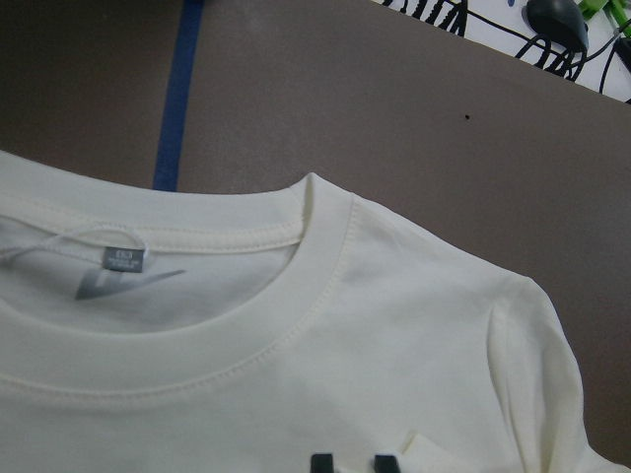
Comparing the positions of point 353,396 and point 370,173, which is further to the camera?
point 370,173

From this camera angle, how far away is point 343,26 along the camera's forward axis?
0.958 feet

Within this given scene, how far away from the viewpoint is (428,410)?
0.210 m

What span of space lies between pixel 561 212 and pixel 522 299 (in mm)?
97

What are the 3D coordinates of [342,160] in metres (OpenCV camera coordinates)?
(0.014, -0.041, 0.248)

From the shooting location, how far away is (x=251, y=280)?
0.198 meters

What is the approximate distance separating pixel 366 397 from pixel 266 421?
46mm

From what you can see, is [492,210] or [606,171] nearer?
[492,210]

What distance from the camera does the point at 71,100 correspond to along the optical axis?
197 millimetres

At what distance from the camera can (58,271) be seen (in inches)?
6.58

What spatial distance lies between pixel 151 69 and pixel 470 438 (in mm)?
232

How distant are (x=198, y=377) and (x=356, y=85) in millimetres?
190

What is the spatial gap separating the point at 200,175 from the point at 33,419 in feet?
0.372

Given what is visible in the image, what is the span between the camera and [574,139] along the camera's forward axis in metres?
0.356

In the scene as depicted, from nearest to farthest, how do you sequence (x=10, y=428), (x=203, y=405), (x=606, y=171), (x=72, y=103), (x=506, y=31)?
(x=10, y=428)
(x=203, y=405)
(x=72, y=103)
(x=606, y=171)
(x=506, y=31)

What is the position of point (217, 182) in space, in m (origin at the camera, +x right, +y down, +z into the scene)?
(-0.046, -0.024, 0.211)

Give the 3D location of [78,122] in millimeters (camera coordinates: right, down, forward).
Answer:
(-102, -48, 194)

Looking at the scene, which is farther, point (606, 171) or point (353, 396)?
point (606, 171)

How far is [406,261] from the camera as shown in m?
0.237

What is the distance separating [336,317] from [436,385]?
5.9cm

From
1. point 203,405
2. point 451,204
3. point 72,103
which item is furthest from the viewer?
point 451,204

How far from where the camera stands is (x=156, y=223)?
0.622 feet

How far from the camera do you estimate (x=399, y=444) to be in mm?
197
